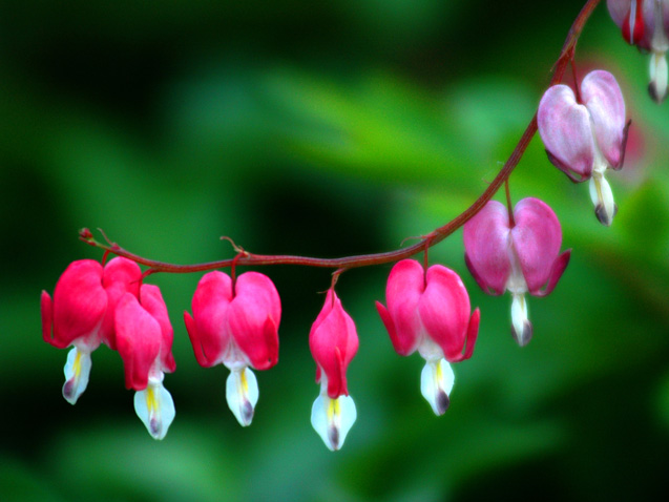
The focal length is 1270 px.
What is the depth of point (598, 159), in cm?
19.6
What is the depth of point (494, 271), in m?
0.205
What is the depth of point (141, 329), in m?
0.206
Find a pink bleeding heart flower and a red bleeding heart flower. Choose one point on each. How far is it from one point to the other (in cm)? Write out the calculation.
Pink bleeding heart flower: pixel (332, 371), depth ≈ 20.6 cm
Red bleeding heart flower: pixel (430, 323), depth ≈ 20.5 cm
Gap across the image ≈ 1.8 cm
Depth gap = 20.6 - 20.5 = 0.1 cm
Total distance = sqrt(gap across the image^2 + depth gap^2) = sqrt(1.8^2 + 0.1^2) = 1.8 cm
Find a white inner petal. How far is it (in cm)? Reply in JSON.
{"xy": [332, 417], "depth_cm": 20.7}
